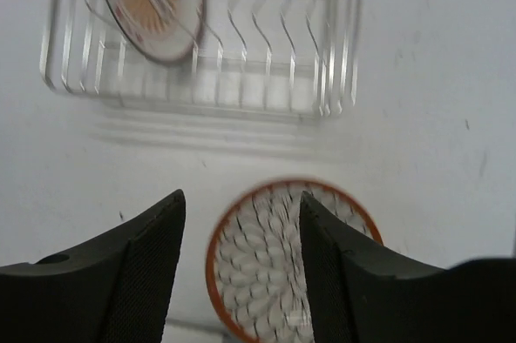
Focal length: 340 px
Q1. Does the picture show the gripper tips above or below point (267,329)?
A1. Above.

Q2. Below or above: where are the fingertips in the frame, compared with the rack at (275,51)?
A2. Below.

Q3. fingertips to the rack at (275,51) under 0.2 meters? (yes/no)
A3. No.

